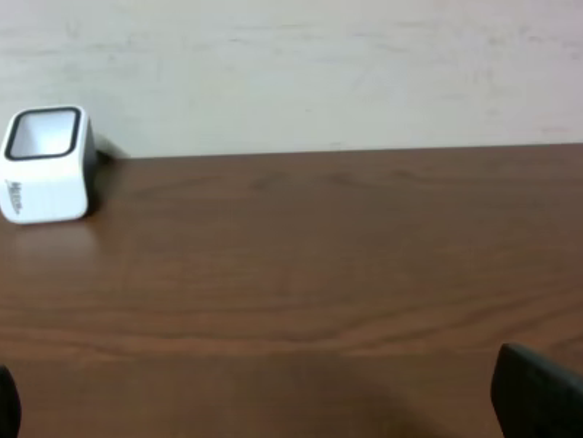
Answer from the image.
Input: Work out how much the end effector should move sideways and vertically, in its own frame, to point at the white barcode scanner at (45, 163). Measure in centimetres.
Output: 19.6 centimetres to the left, 6.4 centimetres down
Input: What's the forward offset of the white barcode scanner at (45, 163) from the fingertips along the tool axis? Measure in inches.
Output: 14.6 inches
